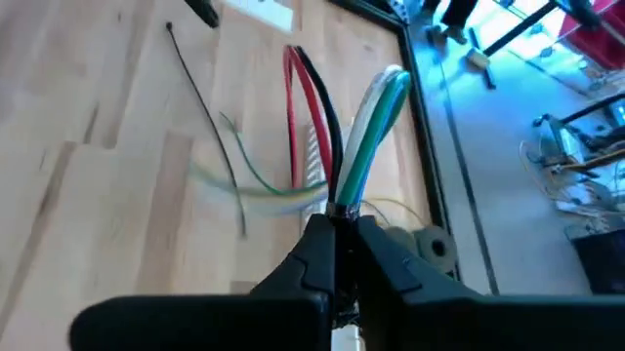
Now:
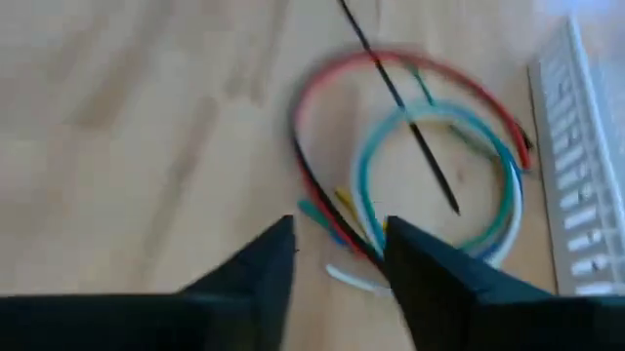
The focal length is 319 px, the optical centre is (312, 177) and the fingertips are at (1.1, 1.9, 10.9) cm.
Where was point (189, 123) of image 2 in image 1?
[50, 163]
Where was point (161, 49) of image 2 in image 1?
[16, 88]
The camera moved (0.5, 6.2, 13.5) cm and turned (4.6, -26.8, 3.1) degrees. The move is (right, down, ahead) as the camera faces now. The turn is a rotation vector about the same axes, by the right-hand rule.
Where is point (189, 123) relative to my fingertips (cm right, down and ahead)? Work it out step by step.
In image 1: (50, 163)
Lens distortion: small
With the camera's turn undone = (50, 163) rotated by (-4.6, 26.8, -3.1) degrees = (241, 197)
Shift in y = 197 − 123 = 74 px
Pixels from centre = 197 − 177 = 20 px
Depth = (focal length × move down − pixels from centre × move ahead) ÷ shift = (319 × 6.2 − 20 × 13.5) ÷ 74 = (1977.8 − 270) ÷ 74 = 1707.8 ÷ 74 = 23.1 cm
Right of the camera = (x − centre x) × depth ÷ focal length = (189 − 312) × 23.1 ÷ 319 = -8.9 cm
Down from the camera = (y − centre y) × depth ÷ focal length = (123 − 177) × 23.1 ÷ 319 = -3.9 cm
Offset = (right, down, depth) − fingertips = (-8.9, -3.9, 23.1) − (1.1, 1.9, 10.9) = (-10.0, -5.8, 12.2) cm
Would closing now pinch that exact spot? no
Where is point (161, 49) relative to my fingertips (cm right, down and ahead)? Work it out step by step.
In image 1: (16, 88)
Lens distortion: small
With the camera's turn undone = (16, 88) rotated by (-4.6, 26.8, -3.1) degrees = (220, 142)
Shift in y = 142 − 49 = 93 px
Pixels from centre = 142 − 177 = -35 px
Depth = (focal length × move down − pixels from centre × move ahead) ÷ shift = (319 × 6.2 − (-35) × 13.5) ÷ 93 = (1977.8 − (-472.5)) ÷ 93 = 2450.3 ÷ 93 = 26.3 cm
Right of the camera ≈ -12.6 cm
Down from the camera ≈ -10.7 cm
Offset = (right, down, depth) − fingertips = (-12.6, -10.7, 26.3) − (1.1, 1.9, 10.9) = (-13.7, -12.6, 15.4) cm
Would closing now pinch that exact spot? no
